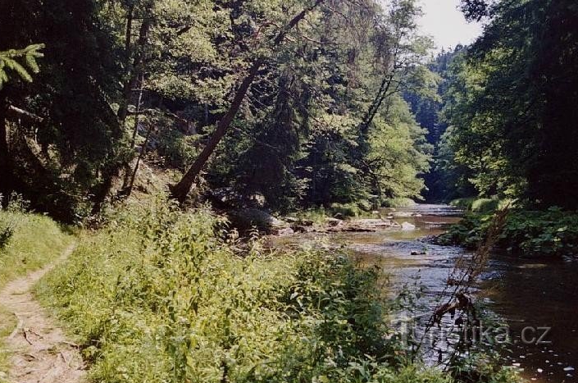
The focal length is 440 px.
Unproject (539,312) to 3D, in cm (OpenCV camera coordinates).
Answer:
(423, 205, 743)

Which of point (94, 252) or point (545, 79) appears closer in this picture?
point (94, 252)

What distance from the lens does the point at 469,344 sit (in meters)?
5.97

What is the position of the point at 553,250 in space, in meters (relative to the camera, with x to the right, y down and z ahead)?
(7.15, 1.59, 11.84)

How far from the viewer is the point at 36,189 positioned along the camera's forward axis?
13.1 metres

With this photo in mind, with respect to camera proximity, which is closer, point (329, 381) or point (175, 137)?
point (329, 381)

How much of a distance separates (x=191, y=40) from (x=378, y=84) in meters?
21.3

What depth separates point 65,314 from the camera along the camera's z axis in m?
6.30

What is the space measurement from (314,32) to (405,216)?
62.2 ft

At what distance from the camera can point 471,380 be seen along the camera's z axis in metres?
4.96

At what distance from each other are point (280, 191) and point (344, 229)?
4322mm

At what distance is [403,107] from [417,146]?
33.1ft

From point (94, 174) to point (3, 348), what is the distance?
971 cm

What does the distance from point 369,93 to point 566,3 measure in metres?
28.0

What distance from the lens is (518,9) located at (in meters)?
17.0

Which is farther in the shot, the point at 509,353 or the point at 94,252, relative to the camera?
the point at 94,252

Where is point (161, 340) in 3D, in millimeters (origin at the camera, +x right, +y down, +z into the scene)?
(-1366, 1605, 4787)

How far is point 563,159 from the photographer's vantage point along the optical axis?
40.6 ft

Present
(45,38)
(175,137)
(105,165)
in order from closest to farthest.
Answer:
1. (45,38)
2. (105,165)
3. (175,137)

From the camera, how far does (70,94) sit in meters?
11.9

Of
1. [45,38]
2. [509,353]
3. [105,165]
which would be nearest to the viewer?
[509,353]

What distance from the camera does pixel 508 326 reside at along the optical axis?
676 cm

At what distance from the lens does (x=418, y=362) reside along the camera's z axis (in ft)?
17.3
